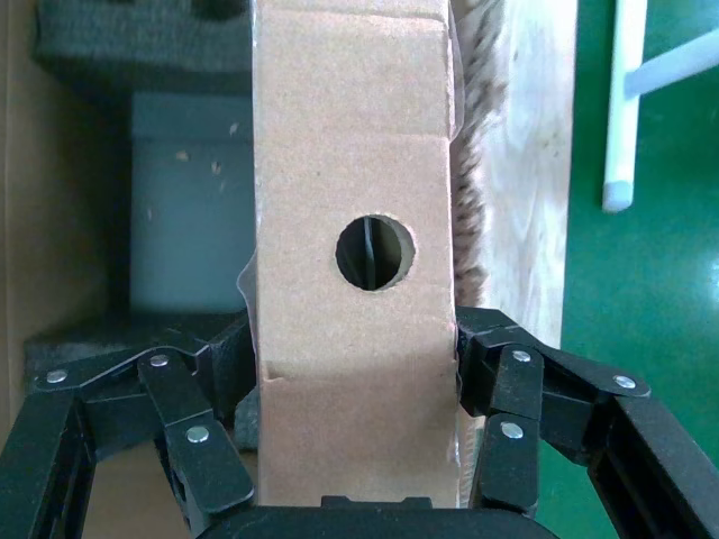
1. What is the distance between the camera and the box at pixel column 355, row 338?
Around 124 millimetres.
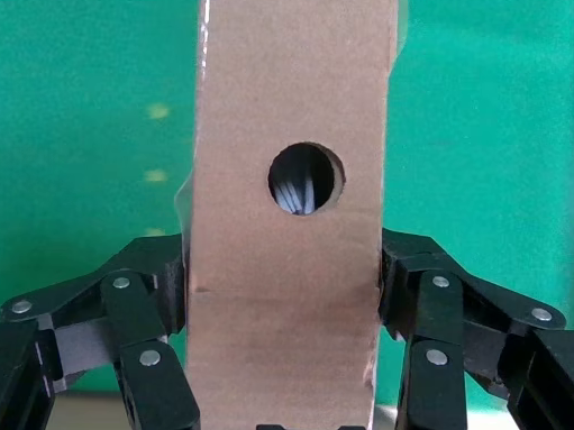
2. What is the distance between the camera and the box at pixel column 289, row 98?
Around 126 millimetres.
